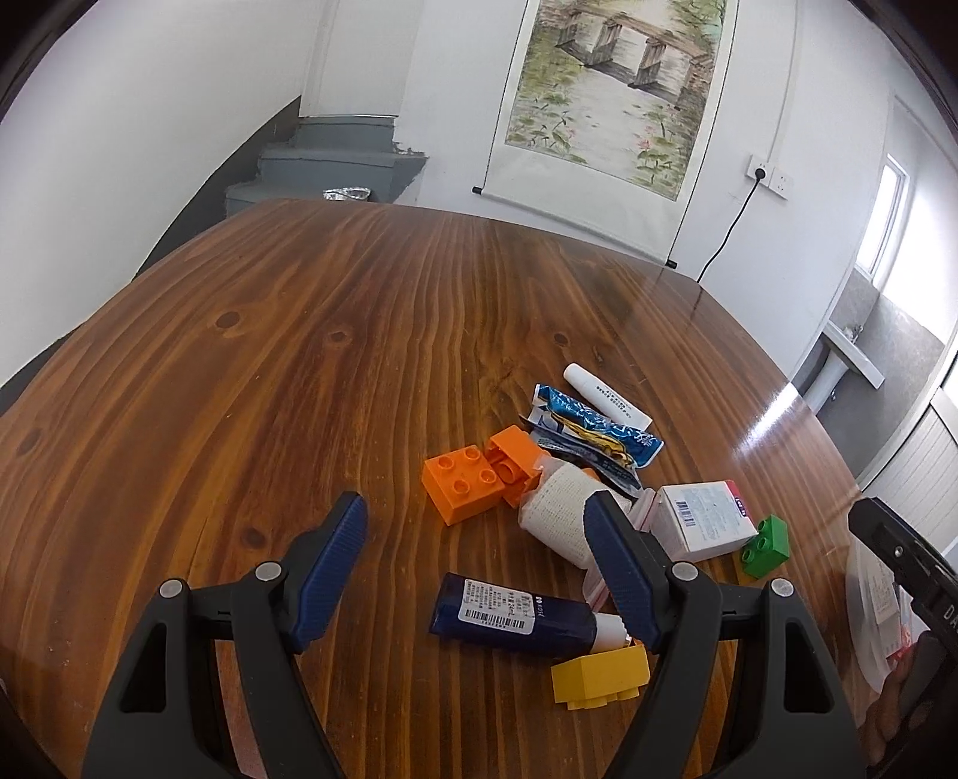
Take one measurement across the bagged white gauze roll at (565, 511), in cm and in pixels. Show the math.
Physical span ≈ 3.9 cm
Opposite edges: (551, 549), (582, 469)
Span in the image = √((582 − 551)² + (549 − 469)²) = 86 px
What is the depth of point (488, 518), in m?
0.190
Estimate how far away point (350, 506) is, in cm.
9.9
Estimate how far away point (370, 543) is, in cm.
16.5
